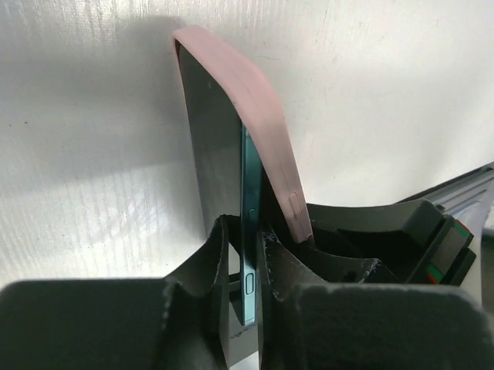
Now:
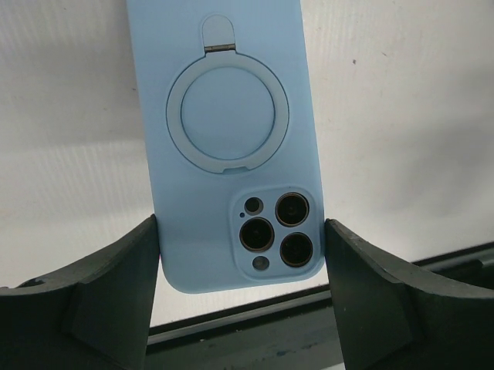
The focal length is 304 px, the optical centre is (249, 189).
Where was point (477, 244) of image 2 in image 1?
[398, 201]
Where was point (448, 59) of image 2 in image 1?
out of view
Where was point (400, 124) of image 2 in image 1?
[352, 55]
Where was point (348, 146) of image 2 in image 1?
[295, 79]
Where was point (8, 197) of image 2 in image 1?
out of view
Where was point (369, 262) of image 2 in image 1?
on the gripper
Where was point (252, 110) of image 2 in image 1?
out of view
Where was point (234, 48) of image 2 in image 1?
out of view
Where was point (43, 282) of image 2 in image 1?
on the gripper
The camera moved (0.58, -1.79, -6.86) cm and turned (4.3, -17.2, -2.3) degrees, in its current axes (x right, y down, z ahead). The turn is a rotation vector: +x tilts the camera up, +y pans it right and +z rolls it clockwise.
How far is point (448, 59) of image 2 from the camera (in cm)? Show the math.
Match in image 1: out of view, so can't triangulate
Depth ≈ 22.8 cm
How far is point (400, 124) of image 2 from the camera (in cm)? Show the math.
Match in image 1: (352, 55)
Lens distortion: small
With the camera's turn undone = (352, 55) rotated by (-4.3, 17.2, 2.3) degrees = (469, 68)
Disparity in x = 469 − 400 = 69 px
Pixels from centre = 469 − 249 = 220 px
Depth = (focal length × move right − pixels from centre × move ahead) / disparity = (304 × 0.58 − 220 × (-6.86)) / 69 = (176.32 − (-1509.2)) / 69 = 1685.52 / 69 = 24.4 cm
